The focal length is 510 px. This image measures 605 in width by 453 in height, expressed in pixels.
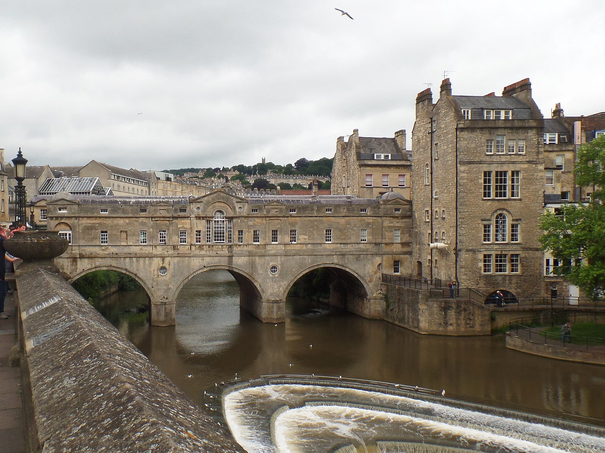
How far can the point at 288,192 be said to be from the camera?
79.2 m

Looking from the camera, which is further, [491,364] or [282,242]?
[282,242]

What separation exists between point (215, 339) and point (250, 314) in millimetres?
8054

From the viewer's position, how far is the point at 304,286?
169 feet

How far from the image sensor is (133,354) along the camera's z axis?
199 inches

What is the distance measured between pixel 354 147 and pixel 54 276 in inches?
1759

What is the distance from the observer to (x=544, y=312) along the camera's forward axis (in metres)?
33.1

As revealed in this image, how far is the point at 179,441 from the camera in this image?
3109mm

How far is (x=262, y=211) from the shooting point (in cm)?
3741

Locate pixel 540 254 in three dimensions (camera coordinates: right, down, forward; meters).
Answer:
(16.61, 1.93, 35.28)

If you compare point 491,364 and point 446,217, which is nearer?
point 491,364

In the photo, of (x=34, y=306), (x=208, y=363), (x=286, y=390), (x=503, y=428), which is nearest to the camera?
(x=34, y=306)

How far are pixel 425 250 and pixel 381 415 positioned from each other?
2049cm

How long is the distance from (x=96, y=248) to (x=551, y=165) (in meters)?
36.9

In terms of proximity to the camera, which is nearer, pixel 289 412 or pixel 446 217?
pixel 289 412

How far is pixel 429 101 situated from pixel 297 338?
20.2 meters

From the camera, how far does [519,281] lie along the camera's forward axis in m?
35.2

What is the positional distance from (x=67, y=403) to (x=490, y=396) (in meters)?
21.7

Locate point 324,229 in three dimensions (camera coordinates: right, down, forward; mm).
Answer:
(1700, 229, 38344)

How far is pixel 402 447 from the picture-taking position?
55.2 feet

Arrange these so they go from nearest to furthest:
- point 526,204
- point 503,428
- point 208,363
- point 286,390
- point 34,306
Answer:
point 34,306
point 503,428
point 286,390
point 208,363
point 526,204

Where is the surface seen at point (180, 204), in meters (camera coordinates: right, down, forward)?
(-8.78, -1.56, 36.50)

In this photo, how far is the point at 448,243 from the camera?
35.6 meters
